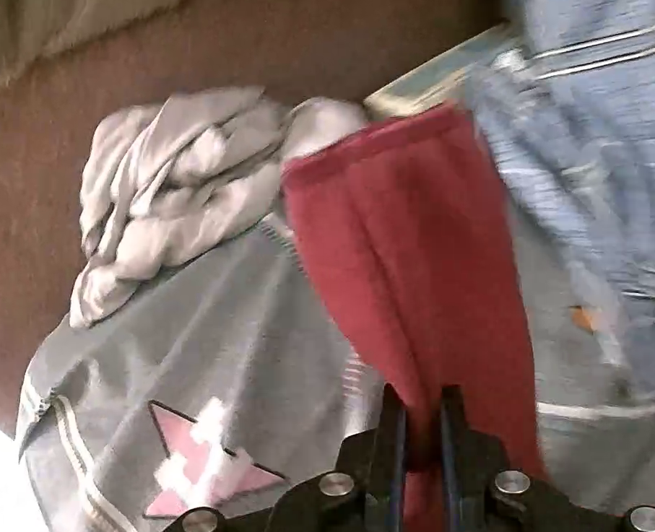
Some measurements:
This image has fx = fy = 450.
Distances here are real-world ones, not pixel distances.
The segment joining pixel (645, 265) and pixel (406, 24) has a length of 0.267 m.
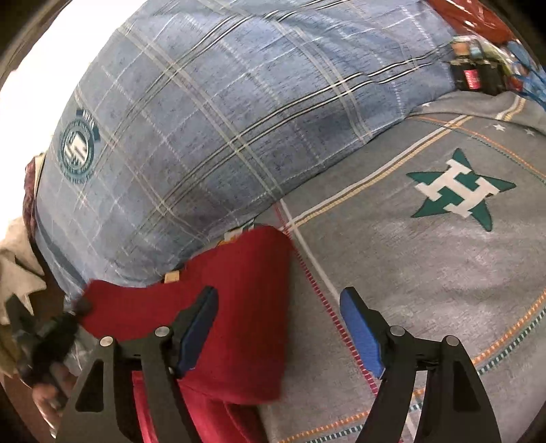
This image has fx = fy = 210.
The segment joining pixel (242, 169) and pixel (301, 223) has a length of 0.116 m.
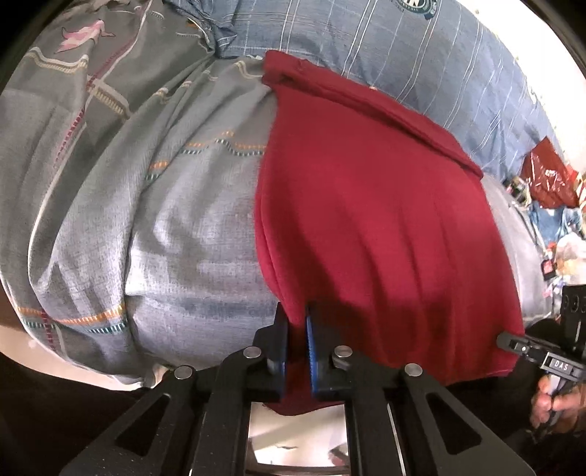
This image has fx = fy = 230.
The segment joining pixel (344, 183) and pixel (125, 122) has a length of 0.187 m.
